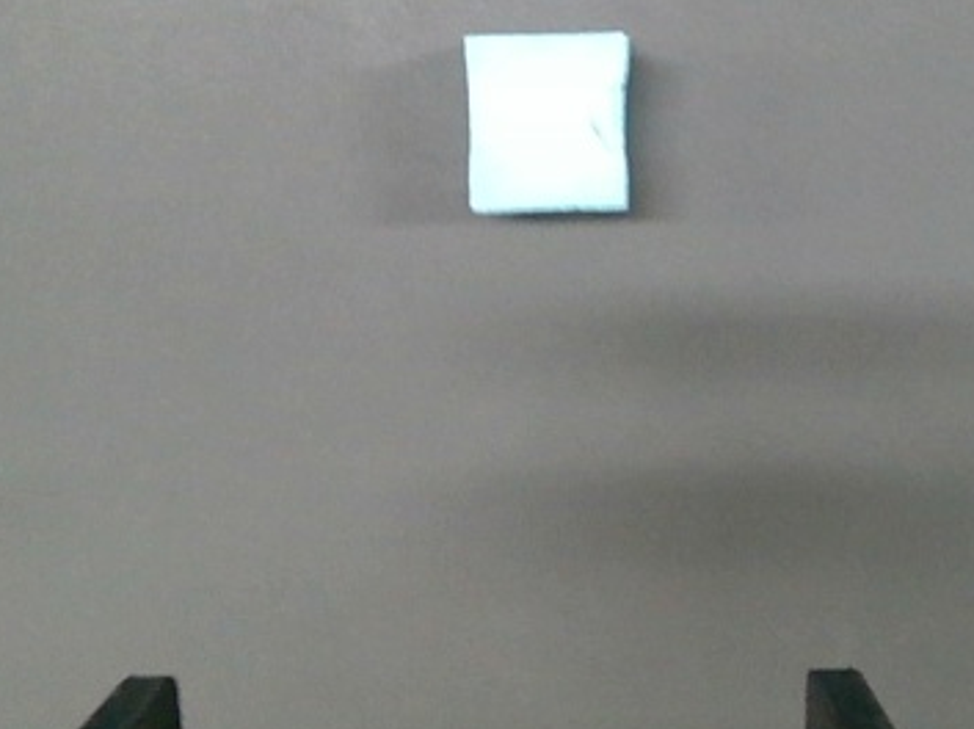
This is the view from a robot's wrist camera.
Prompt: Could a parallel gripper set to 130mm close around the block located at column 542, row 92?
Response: yes

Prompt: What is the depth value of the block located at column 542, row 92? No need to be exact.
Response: about 38cm

